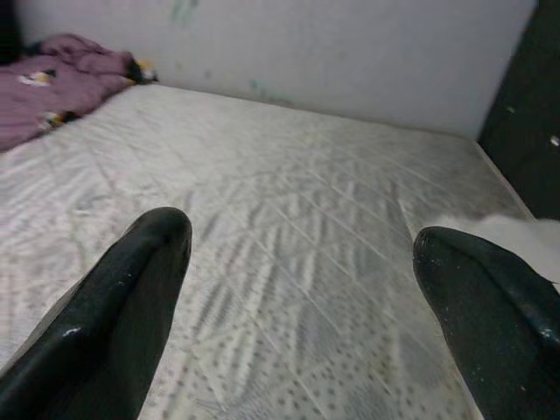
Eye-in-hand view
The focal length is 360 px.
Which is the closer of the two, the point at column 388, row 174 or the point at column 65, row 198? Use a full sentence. Of the point at column 65, row 198 and the point at column 388, row 174, the one nearer the lens is the point at column 65, row 198.
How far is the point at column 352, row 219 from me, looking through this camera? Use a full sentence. By my estimate, the point at column 352, row 219 is 767 millimetres from the camera.
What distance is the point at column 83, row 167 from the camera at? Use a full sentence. The range from the camera to the point at column 83, row 167 is 821 millimetres.
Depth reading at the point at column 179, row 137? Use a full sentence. By my estimate, the point at column 179, row 137 is 1016 millimetres from the camera.
